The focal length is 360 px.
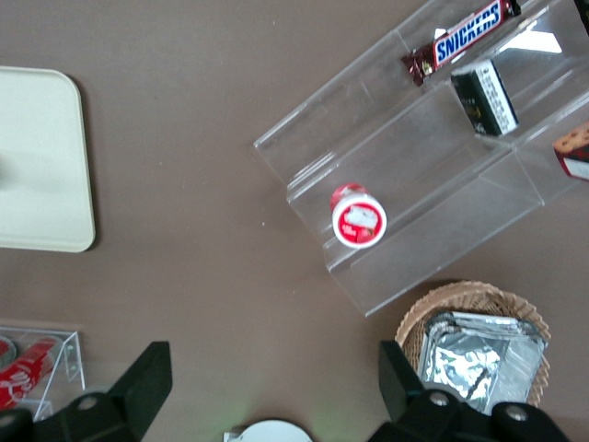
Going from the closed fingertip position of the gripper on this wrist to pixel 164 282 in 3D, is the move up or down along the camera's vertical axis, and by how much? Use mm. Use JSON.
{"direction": "down", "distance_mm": 46}

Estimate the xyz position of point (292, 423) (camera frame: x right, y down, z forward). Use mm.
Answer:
(-12, 375, 655)

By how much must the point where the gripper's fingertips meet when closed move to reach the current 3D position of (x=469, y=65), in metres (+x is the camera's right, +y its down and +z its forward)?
(0.186, -0.214, 0.207)

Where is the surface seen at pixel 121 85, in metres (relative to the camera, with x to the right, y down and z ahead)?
(-0.248, -0.190, 0.490)

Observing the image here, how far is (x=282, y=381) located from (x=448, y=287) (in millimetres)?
329

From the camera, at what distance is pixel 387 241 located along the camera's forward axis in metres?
0.40

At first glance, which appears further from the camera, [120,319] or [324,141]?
[120,319]

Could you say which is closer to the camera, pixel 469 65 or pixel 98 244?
pixel 469 65

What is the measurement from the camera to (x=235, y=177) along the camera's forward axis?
524 millimetres

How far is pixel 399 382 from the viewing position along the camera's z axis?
0.348 ft

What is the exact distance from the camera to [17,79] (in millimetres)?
488

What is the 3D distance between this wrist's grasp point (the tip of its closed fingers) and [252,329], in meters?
0.47

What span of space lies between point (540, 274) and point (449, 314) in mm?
181

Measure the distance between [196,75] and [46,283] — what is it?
0.42 m

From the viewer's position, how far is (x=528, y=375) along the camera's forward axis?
1.717ft

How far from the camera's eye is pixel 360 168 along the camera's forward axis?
515 mm

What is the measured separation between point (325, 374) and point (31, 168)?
0.57 metres

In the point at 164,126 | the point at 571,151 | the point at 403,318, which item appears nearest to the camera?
the point at 571,151

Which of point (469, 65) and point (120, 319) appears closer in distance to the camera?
point (469, 65)

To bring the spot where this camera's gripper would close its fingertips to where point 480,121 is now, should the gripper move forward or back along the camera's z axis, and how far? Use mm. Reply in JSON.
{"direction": "forward", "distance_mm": 220}

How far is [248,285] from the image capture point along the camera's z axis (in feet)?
1.89

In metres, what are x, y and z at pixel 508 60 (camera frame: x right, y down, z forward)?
(0.275, -0.211, 0.460)

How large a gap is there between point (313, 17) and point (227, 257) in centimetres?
36.3

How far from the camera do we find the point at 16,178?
1.740ft

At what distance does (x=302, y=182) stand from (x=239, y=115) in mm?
130

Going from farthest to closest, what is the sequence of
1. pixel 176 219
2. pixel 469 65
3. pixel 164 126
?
pixel 176 219 → pixel 164 126 → pixel 469 65

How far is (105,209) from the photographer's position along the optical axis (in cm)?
54.3
